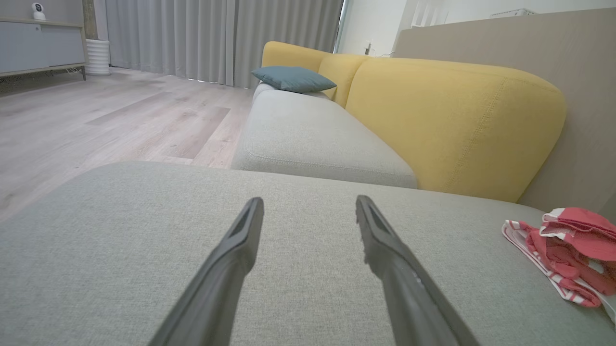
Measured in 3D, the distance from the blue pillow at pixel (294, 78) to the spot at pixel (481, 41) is 1074 millimetres.
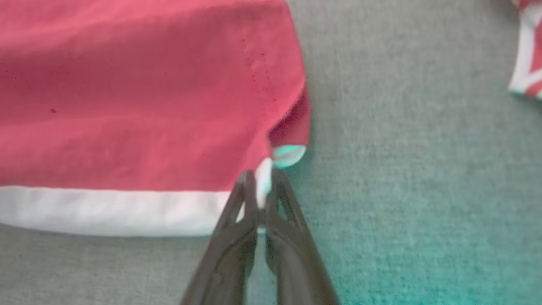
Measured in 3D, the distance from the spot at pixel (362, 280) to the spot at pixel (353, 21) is 99 millimetres.
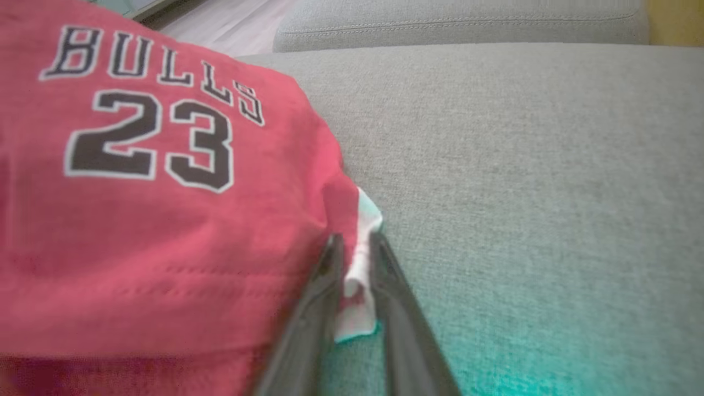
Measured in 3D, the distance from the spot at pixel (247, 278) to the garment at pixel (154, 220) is 27 millimetres.
